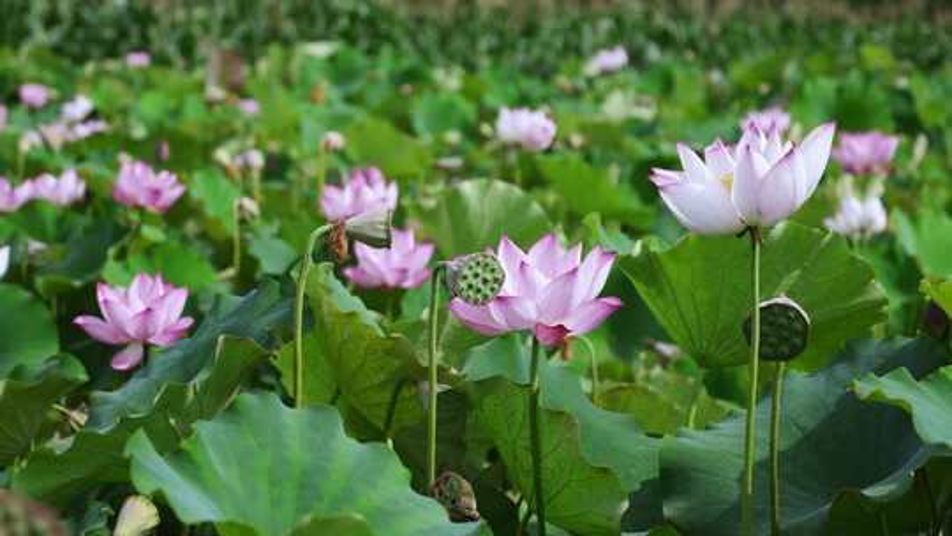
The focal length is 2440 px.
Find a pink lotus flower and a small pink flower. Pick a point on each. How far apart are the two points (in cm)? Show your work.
Pink lotus flower: at (744, 180), depth ≈ 306.9 cm
Small pink flower: at (545, 293), depth ≈ 319.1 cm
Gap across the image ≈ 28.6 cm
Depth gap = 319.1 - 306.9 = 12.2 cm
Total distance = √(gap across the image² + depth gap²) = √(28.6² + 12.2²) = 31.1 cm
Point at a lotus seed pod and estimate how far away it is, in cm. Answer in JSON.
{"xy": [780, 330], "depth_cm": 306.5}
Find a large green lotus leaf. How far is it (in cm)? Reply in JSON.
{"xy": [723, 290], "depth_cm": 355.8}
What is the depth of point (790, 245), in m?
3.697
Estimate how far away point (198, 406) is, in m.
3.256
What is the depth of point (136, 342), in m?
3.776
